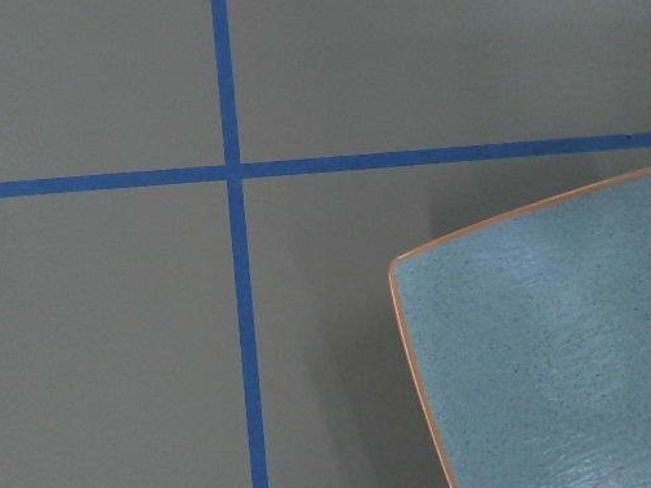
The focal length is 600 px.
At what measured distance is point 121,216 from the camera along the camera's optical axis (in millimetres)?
387

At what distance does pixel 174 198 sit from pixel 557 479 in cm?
28.8

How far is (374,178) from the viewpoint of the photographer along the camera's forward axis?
1.325 feet

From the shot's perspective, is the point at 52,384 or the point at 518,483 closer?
the point at 518,483

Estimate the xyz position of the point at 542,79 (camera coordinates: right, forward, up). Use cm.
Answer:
(14.8, 42.0, 11.3)

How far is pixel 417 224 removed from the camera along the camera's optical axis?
0.402 metres

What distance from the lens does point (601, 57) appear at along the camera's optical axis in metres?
0.426

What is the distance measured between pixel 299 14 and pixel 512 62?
14.9 centimetres

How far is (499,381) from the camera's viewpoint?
0.343 metres

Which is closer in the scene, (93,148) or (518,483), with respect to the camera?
(518,483)

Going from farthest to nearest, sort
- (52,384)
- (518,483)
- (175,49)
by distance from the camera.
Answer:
(175,49), (52,384), (518,483)

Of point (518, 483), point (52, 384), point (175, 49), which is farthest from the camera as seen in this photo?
point (175, 49)

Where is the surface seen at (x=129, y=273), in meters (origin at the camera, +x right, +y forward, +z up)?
(-0.127, 0.384, -0.019)

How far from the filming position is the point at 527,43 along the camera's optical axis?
1.385 ft

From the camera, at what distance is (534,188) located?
1.349 feet

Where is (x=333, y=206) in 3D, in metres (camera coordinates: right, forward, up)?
(0.005, 0.400, 0.025)

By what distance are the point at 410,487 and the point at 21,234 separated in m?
0.301

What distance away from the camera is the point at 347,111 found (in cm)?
40.7

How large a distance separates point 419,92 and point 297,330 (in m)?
0.181

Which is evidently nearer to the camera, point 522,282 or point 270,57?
point 522,282

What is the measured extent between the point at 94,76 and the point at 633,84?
0.366m

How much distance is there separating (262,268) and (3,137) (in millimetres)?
189

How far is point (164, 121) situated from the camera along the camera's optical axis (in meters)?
0.396
